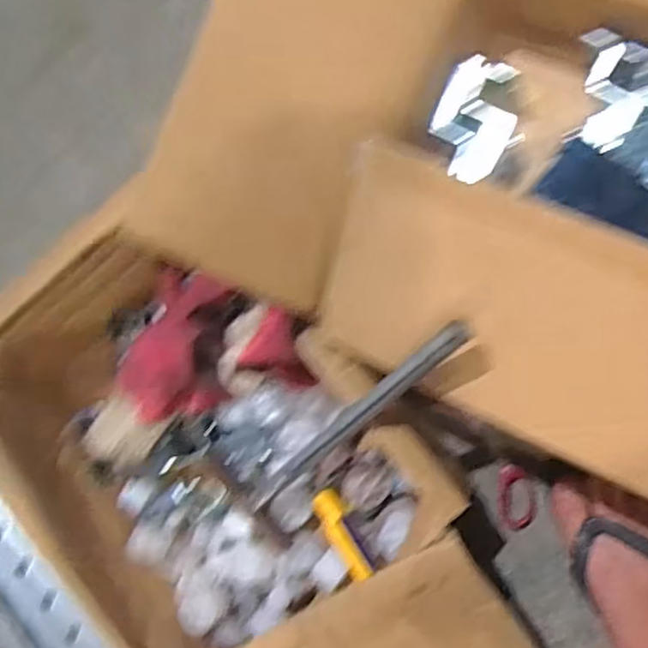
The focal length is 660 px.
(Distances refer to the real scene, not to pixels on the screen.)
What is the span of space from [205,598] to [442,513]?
0.254 metres

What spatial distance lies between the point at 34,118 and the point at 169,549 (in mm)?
449

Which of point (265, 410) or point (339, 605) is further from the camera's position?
point (265, 410)

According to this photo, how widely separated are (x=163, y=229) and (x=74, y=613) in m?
0.370

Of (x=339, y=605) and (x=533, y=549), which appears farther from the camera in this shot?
(x=533, y=549)

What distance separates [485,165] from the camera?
48.1 centimetres

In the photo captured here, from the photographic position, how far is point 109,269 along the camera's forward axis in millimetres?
623

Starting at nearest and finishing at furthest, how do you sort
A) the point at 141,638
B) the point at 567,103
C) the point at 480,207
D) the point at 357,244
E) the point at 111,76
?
the point at 480,207 → the point at 357,244 → the point at 567,103 → the point at 141,638 → the point at 111,76

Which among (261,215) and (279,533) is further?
(279,533)

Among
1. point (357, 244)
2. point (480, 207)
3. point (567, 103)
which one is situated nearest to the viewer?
point (480, 207)

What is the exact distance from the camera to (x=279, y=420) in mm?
573

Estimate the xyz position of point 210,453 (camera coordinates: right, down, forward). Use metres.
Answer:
(-0.098, 0.117, 0.609)

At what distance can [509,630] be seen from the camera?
47.2 cm

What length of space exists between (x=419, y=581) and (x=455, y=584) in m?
0.027

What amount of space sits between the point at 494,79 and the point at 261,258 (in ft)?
0.688

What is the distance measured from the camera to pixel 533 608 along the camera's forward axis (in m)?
0.543

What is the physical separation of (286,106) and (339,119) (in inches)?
1.45

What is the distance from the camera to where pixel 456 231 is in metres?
0.412

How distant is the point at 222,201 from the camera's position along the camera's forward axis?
0.464 meters

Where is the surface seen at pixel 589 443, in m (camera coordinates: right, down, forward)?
(0.166, 0.075, 0.390)

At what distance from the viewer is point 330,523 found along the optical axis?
1.834 feet

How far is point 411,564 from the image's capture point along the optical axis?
18.54 inches

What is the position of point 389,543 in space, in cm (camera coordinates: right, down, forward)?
(5.5, 18.3, 53.7)
